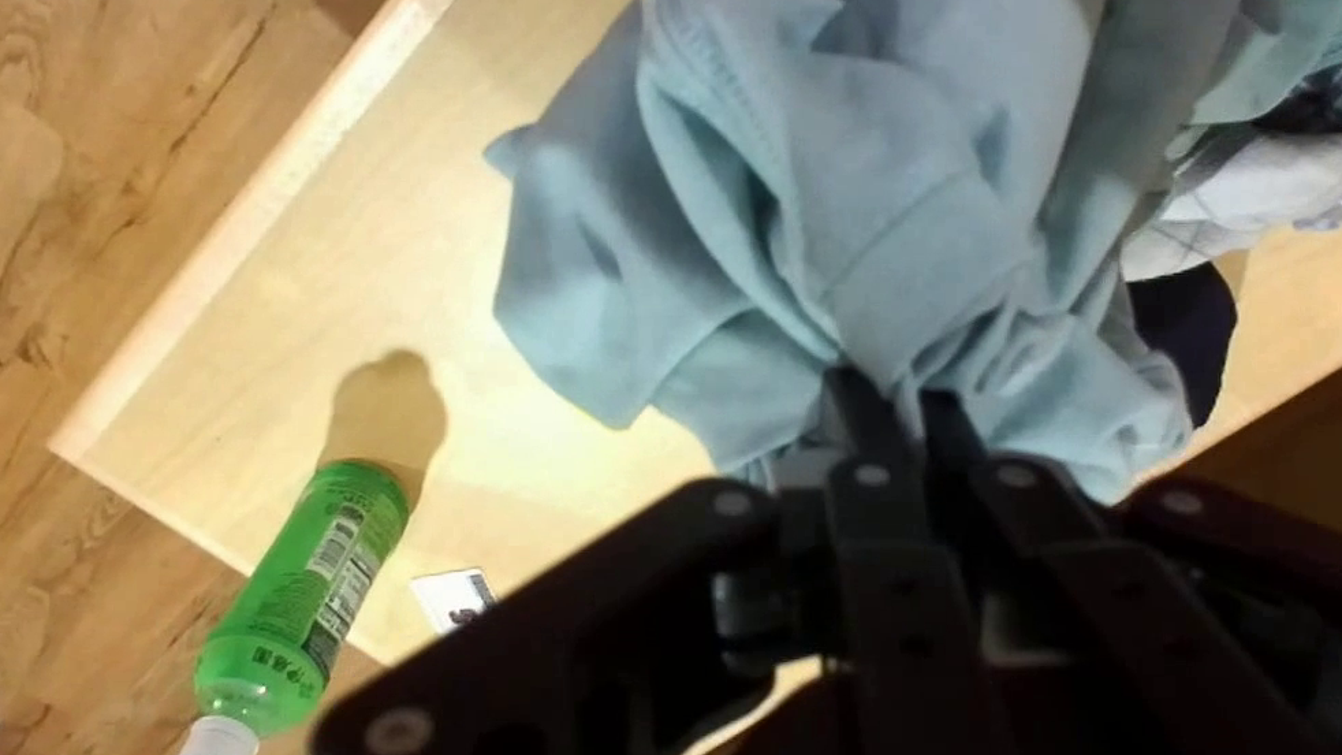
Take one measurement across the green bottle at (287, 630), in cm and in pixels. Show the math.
Real size ≈ 6.1 cm
Edges: (232, 603), (336, 655)
Apparent size = √((336 − 232)² + (655 − 603)²) = 116 px
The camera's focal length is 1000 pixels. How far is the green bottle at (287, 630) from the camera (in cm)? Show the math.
Depth = focal length × real size ÷ apparent size = 1000 × 6.1 ÷ 116 = 52.6 cm
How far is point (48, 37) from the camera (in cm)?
109.9
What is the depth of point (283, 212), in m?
0.552
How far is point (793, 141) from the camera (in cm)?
15.4
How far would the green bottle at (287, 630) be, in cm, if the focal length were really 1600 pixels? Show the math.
Depth = focal length × real size ÷ apparent size = 1600 × 6.1 ÷ 116 = 84.1 cm
